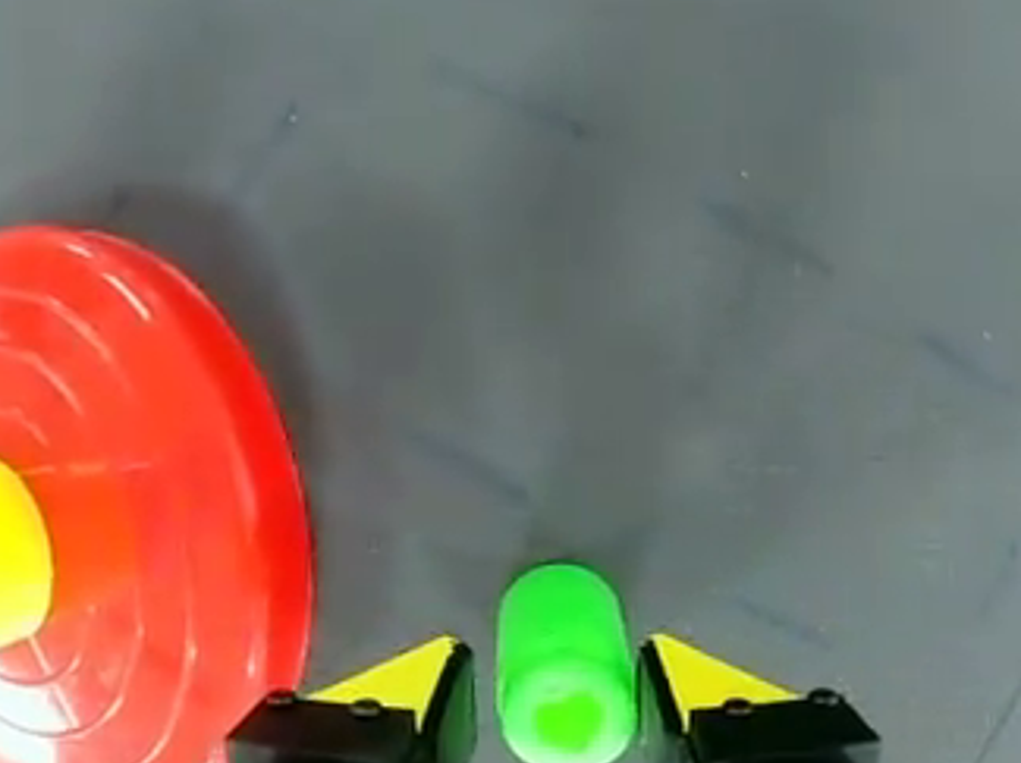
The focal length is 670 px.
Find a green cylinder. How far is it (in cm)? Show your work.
Pixel: (567, 701)
Opposite edges: (497, 668), (633, 668)
Size in pixels = 633 - 497 = 136 px
True size ~ 2.2 cm
Depth = focal length * true size / size in pixels = 670 * 2.2 / 136 = 10.8 cm
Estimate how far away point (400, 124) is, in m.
0.152
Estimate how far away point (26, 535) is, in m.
0.113
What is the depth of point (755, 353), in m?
0.156
